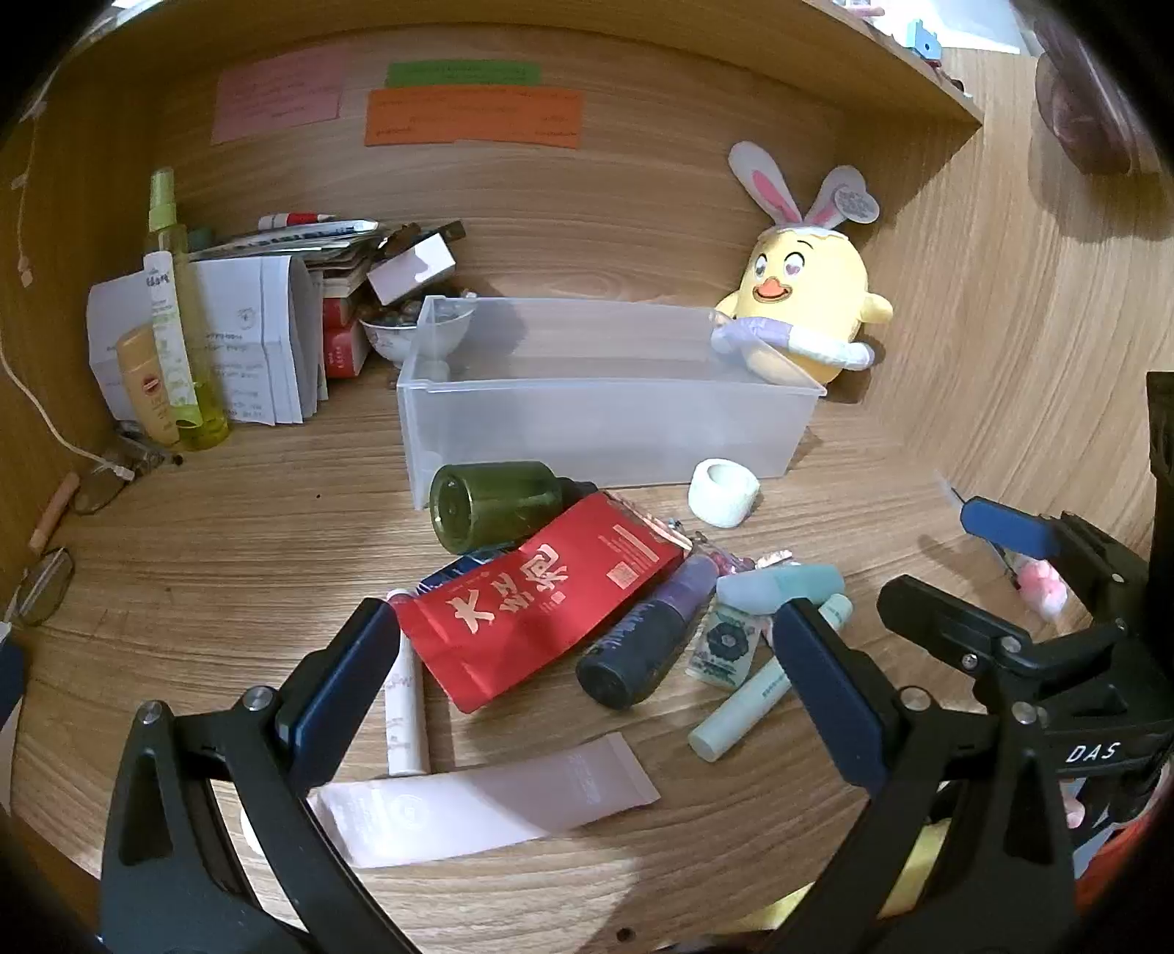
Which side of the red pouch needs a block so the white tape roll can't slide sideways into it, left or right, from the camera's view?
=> right
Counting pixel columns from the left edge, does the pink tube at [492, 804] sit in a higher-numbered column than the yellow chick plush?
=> no
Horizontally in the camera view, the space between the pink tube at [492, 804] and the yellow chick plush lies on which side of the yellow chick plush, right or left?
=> left
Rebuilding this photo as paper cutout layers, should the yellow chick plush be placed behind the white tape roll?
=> yes
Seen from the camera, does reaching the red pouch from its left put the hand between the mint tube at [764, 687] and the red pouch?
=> no
